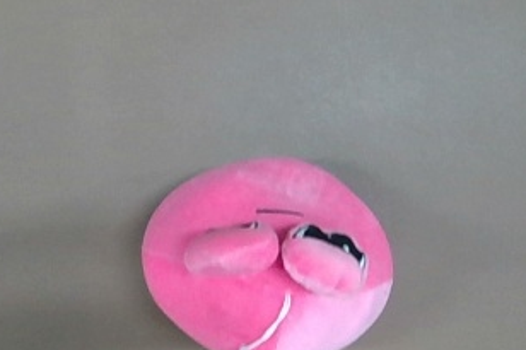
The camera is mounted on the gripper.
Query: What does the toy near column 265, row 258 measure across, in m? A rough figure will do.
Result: 0.17 meters
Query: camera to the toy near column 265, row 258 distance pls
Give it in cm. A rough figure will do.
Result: 41 centimeters, roughly.
